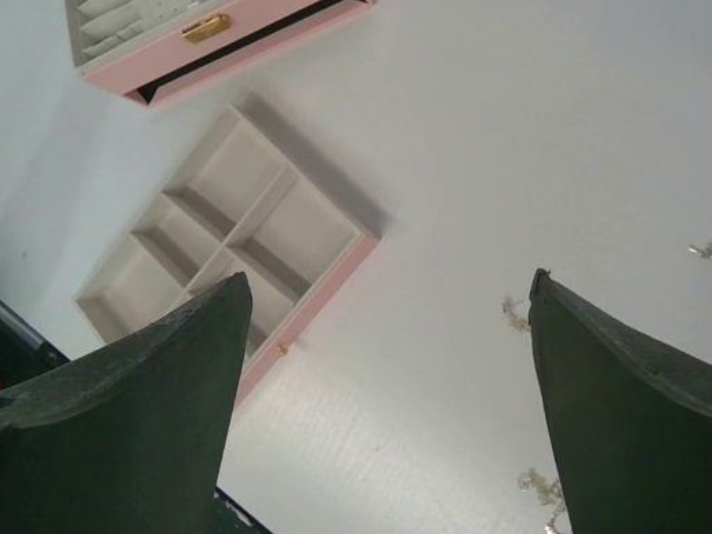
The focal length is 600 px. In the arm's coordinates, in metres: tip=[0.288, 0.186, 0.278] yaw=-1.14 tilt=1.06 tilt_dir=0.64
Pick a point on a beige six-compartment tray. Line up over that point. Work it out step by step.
Beige six-compartment tray: pixel (240, 215)
Where the gripper would land: (530, 297)
Offset right in the image: about -0.229 m
Offset up in the image: about 0.067 m
Image right, in the arm's axes = (cos(yaw), sin(yaw)) = (cos(-1.14), sin(-1.14)) = (0.418, -0.909)
Image up, in the arm's axes = (-sin(yaw), cos(yaw)) = (0.909, 0.418)
Move = offset right * image right + offset up * image up = -0.229 * (0.418, -0.909) + 0.067 * (0.909, 0.418) = (-0.035, 0.236) m
Goal = tip + move = (0.288, 0.186) + (-0.035, 0.236) = (0.253, 0.422) m
Length of the move = sqrt((-0.035)^2 + 0.236^2) = 0.239 m
Lined up before the move (within 0.02 m)? 0.239 >= 0.02, so no
